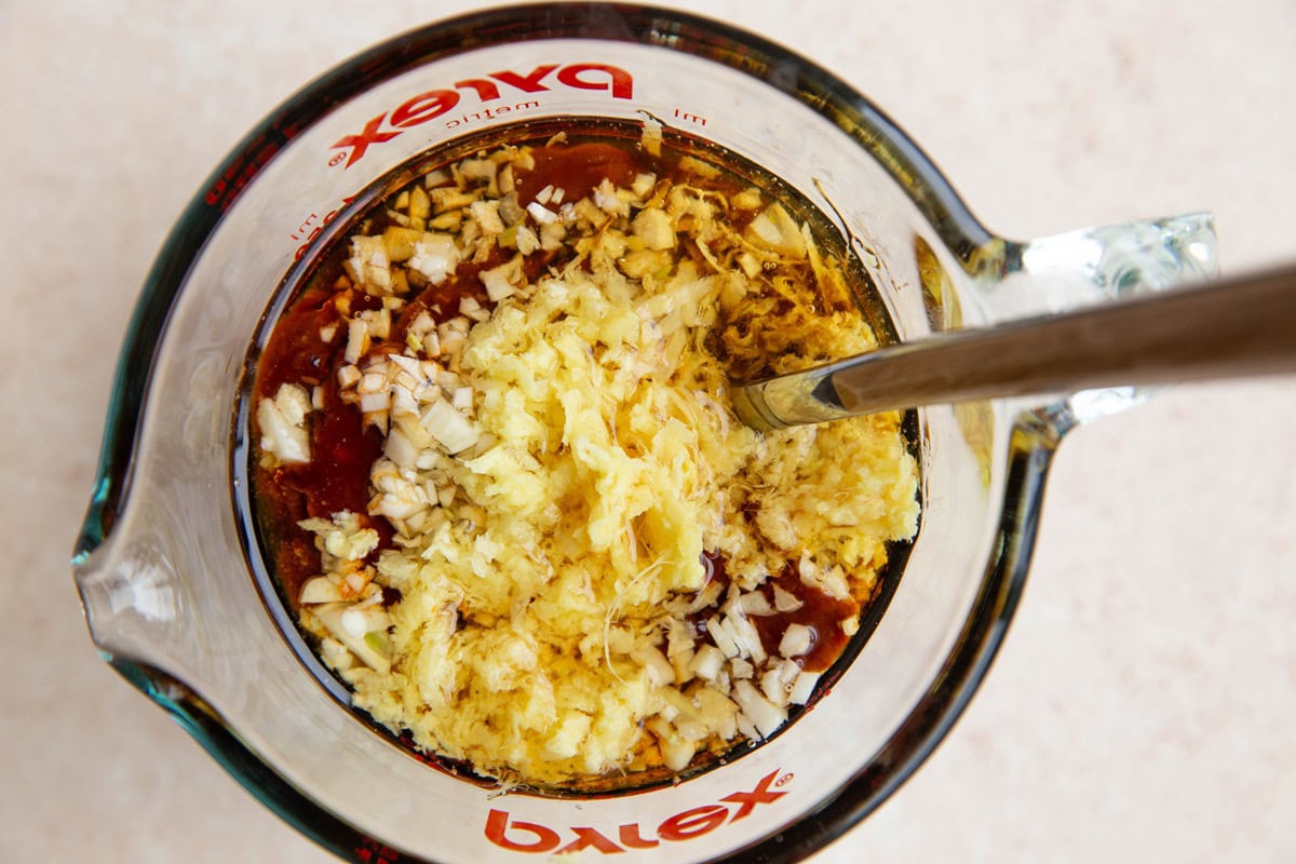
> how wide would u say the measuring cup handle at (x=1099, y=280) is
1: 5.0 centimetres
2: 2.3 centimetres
2
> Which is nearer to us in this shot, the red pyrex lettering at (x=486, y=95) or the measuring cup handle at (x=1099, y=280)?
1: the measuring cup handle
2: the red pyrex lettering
1
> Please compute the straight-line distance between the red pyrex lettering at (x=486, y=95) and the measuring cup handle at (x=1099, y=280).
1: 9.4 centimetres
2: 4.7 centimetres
1
